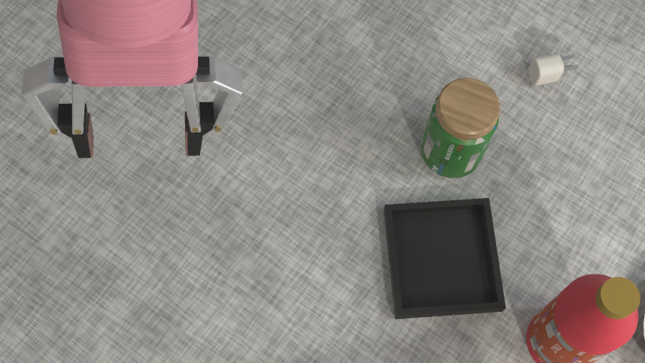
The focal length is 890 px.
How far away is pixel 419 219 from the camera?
2.859 feet

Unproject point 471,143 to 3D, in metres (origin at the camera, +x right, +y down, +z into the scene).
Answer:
(0.135, -0.034, 0.809)

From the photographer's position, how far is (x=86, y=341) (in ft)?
2.706

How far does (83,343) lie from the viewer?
82.4 cm

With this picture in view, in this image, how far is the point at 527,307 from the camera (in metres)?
0.845

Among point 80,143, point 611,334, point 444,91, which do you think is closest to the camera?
point 80,143

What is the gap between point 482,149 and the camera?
0.834m

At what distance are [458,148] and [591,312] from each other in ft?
0.655

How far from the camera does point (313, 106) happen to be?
0.917 metres

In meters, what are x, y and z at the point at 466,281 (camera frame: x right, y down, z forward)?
(0.138, 0.095, 0.850)

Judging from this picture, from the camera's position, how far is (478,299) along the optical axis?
84.4cm

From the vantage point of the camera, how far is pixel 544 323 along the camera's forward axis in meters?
0.770

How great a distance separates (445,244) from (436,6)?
0.269 meters

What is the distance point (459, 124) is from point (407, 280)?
0.160 m

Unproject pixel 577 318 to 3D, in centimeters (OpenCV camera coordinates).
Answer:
(20.2, 10.9, 70.7)

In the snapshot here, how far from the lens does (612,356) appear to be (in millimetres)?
830

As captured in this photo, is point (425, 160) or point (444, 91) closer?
point (444, 91)

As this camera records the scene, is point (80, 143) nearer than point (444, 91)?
Yes

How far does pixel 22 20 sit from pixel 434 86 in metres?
0.442

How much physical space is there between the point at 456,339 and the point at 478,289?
53mm

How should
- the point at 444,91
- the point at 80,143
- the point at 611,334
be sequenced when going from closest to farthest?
1. the point at 80,143
2. the point at 611,334
3. the point at 444,91

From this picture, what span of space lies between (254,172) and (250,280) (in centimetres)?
11.1
